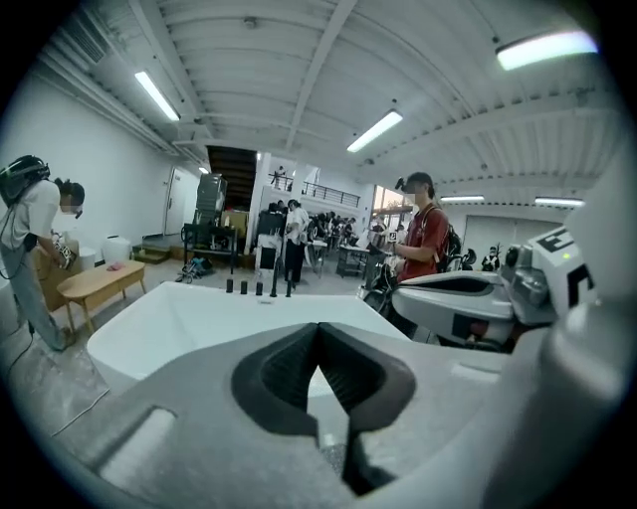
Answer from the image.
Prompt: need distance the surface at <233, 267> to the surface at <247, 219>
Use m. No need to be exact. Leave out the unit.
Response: 1.09

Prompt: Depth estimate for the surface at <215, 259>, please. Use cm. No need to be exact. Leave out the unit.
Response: 294

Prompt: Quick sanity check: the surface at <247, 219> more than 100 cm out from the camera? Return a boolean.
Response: true

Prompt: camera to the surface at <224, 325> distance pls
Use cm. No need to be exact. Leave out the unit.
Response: 64

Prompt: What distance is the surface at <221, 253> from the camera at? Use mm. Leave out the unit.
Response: 2625

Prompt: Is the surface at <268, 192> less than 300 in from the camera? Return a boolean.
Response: true

